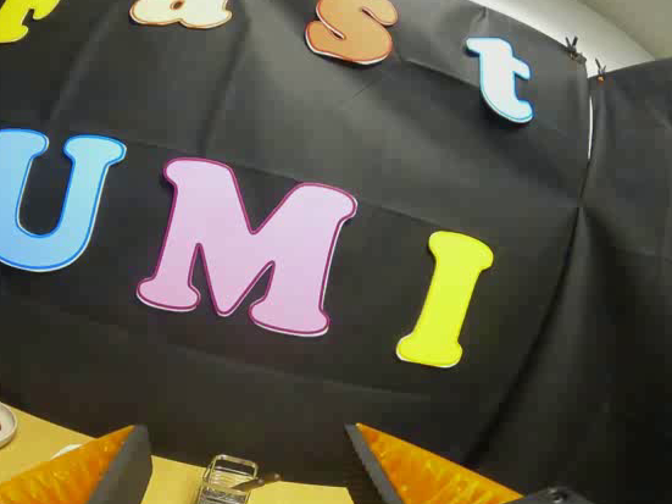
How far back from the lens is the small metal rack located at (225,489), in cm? About 47.7 cm from the camera.
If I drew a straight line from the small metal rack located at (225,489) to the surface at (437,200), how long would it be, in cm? The distance is about 70.0 cm.
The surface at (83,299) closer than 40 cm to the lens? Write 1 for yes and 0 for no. 0
